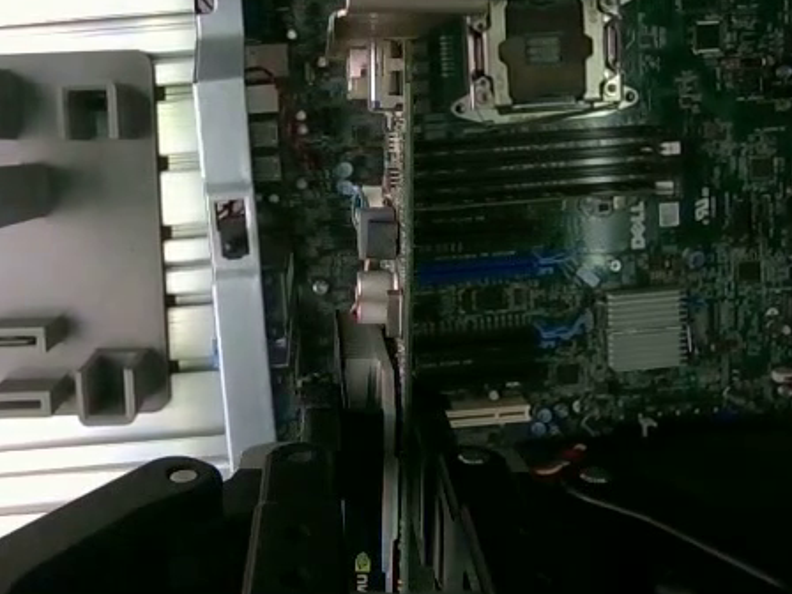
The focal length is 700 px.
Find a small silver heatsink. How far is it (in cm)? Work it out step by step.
Position in the image: (644, 319)
Endpoints: (642, 291), (648, 370)
Apparent span = √((648 − 642)² + (370 − 291)²) = 79 px
Real span ≈ 4.6 cm
Distance = focal length × real span / apparent span = 700 × 4.6 / 79 = 40.8 cm
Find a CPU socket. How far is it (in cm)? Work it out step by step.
Position in the image: (545, 46)
Endpoints: (469, 53), (619, 48)
Apparent span = √((619 − 469)² + (53 − 48)²) = 150 px
Real span ≈ 8.2 cm
Distance = focal length × real span / apparent span = 700 × 8.2 / 150 = 38.3 cm
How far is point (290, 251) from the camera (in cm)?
37.2
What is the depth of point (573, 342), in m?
0.39
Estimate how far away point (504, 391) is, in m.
0.39
